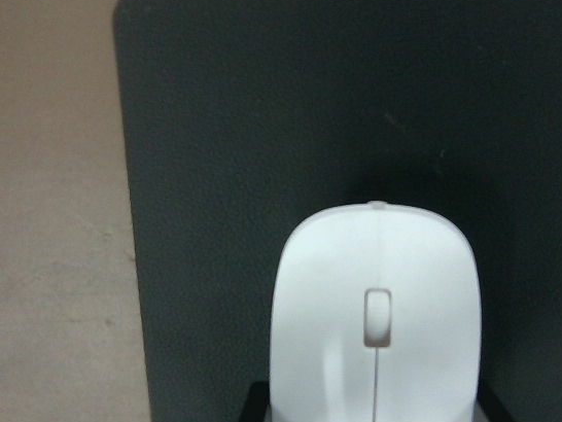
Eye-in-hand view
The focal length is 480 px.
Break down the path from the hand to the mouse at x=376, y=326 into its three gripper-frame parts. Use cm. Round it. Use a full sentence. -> Expressed in the hand's own frame, the displacement to the mouse at x=376, y=326 is 0 cm right, 3 cm up and 2 cm back.
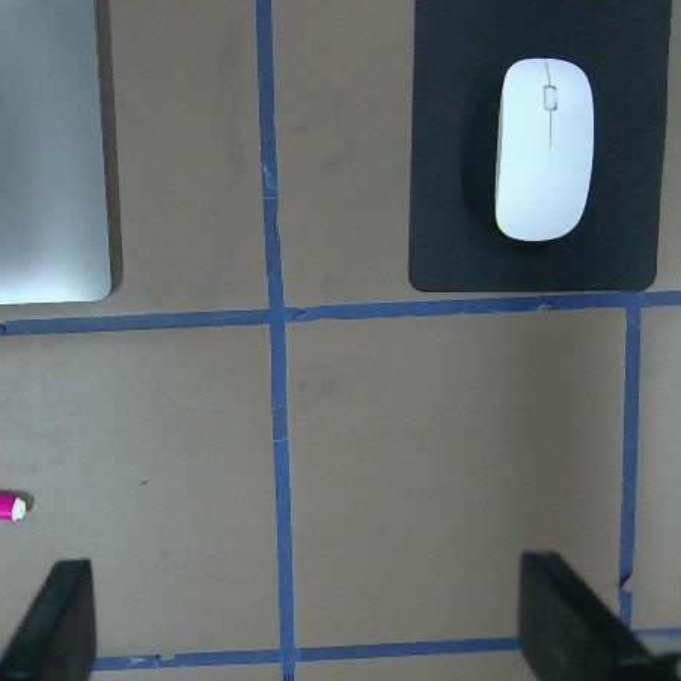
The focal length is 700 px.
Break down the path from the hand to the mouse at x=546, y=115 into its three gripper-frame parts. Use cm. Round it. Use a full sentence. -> Expressed in the hand's own frame, the displacement to the mouse at x=546, y=115 is 17 cm right, 15 cm up and 29 cm forward.
